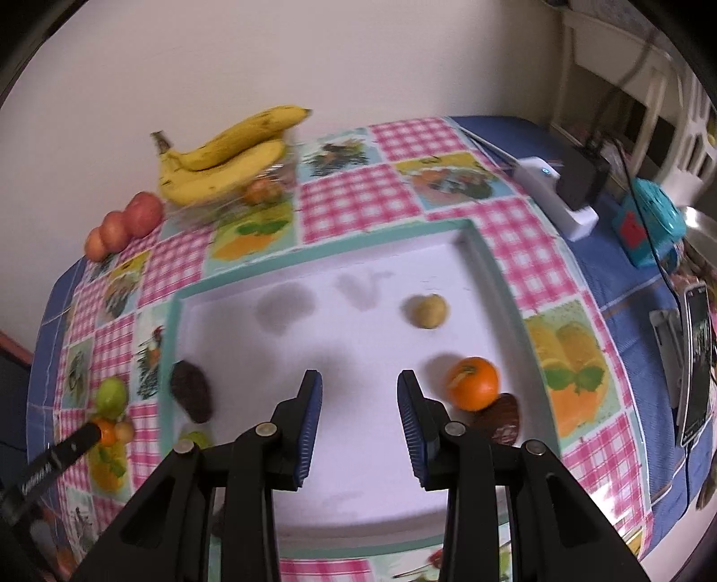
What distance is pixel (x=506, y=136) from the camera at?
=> 33.1 centimetres
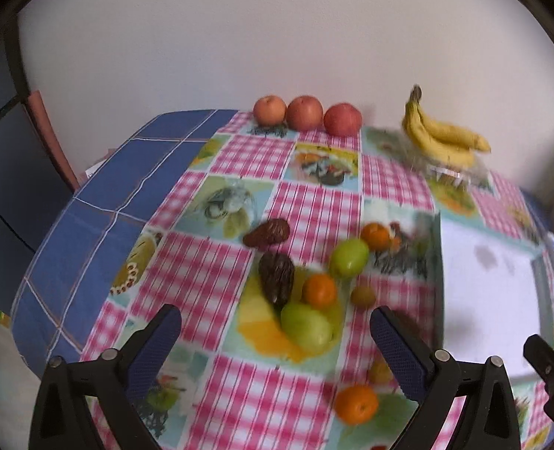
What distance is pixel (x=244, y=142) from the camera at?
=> 40.6 centimetres
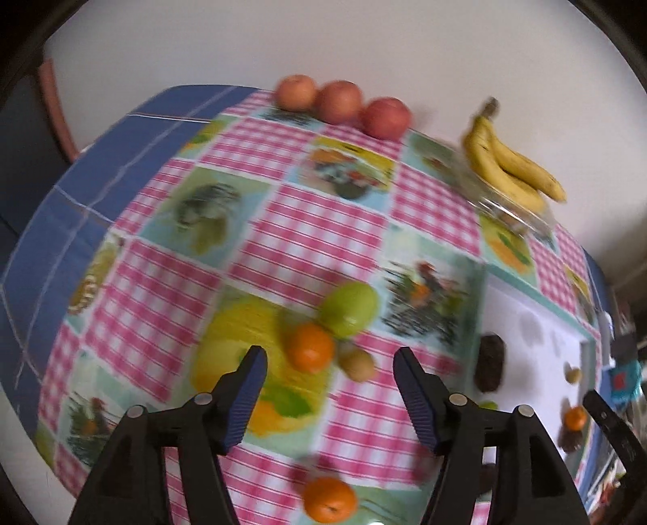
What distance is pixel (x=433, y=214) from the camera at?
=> 26.6 centimetres
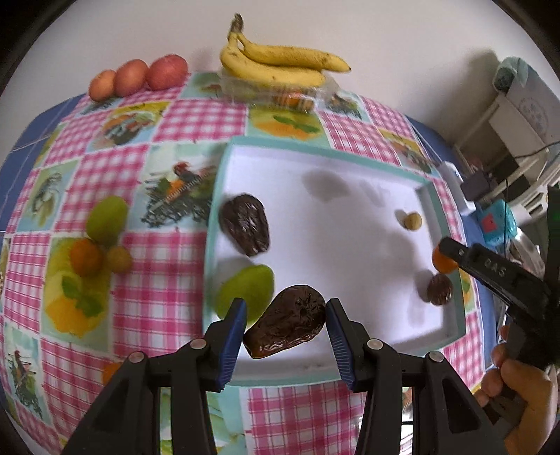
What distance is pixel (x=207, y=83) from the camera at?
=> 29.3 centimetres
